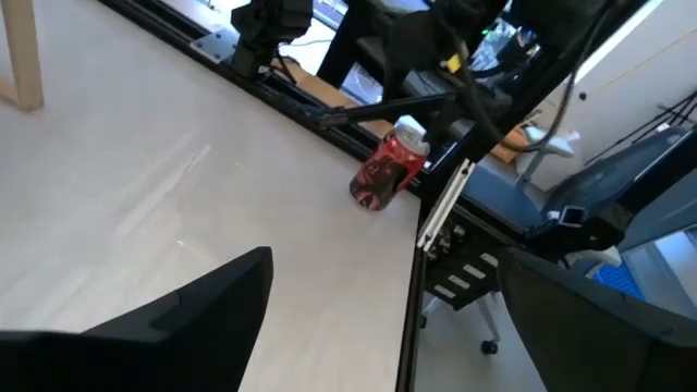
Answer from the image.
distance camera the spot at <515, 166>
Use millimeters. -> It's roughly 3137 mm from the lens.
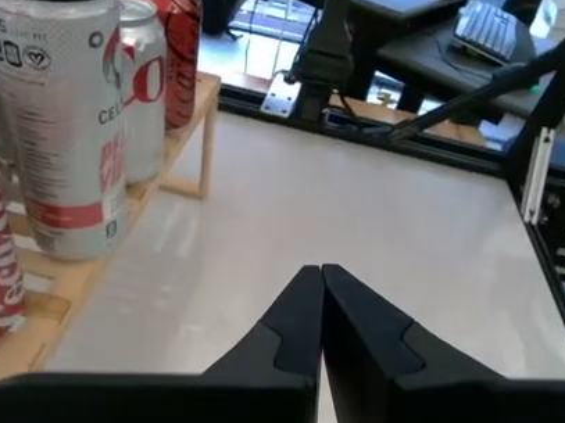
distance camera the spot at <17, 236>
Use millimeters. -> It's roughly 276 mm from the lens.
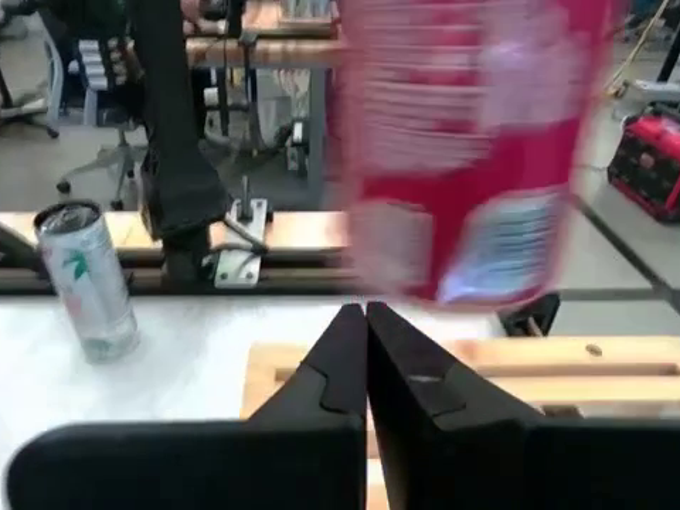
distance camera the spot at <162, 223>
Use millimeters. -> It's roughly 467 mm from the lens.
